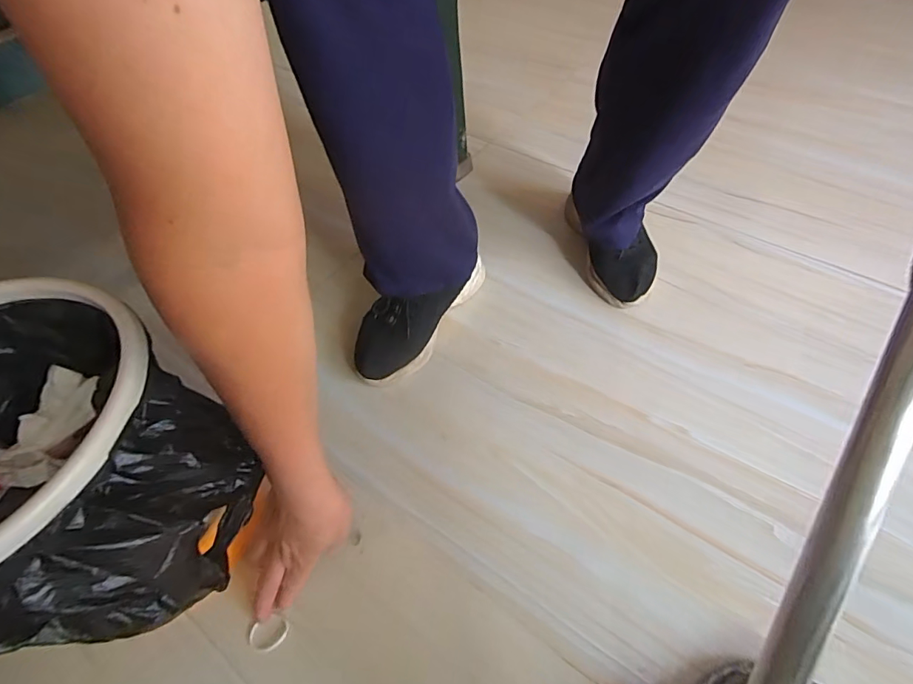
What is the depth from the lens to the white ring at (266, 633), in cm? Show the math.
Edge pixels: (248, 633), (288, 633)
True size parallel to the image plane ~ 3.7 cm
Size in the image = 288 - 248 = 40 px
Focal length ~ 460 px
Depth = focal length * true size / size in the image = 460 * 3.7 / 40 = 42.5 cm
